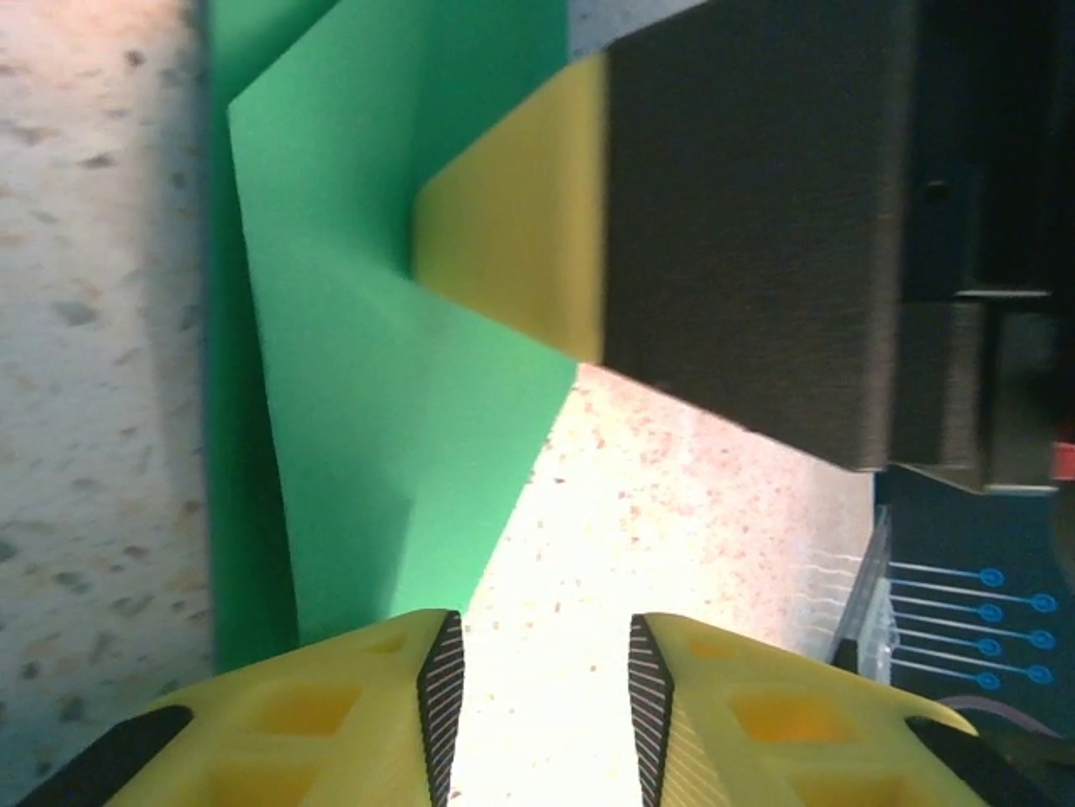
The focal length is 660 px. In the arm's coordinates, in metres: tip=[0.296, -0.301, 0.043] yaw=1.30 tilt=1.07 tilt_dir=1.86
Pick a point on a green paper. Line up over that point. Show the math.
Green paper: pixel (412, 407)
Where the gripper would land: (385, 603)
Gap right in the picture ≈ 0.005 m
Gap up in the picture ≈ 0.034 m
Picture right, in the arm's axes = (cos(yaw), sin(yaw)) = (cos(1.30), sin(1.30)) = (0.267, 0.964)
Picture up, in the arm's axes = (-sin(yaw), cos(yaw)) = (-0.964, 0.267)
Move = gap right × picture right + gap up × picture up = 0.005 × (0.267, 0.964) + 0.034 × (-0.964, 0.267) = (-0.031, 0.014) m
Target = tip + move = (0.296, -0.301) + (-0.031, 0.014) = (0.265, -0.287) m
Distance to move = √((-0.031)² + 0.014²) = 0.034 m
Lined up before the move (within 0.02 m)? 0.034 ≥ 0.02, so no
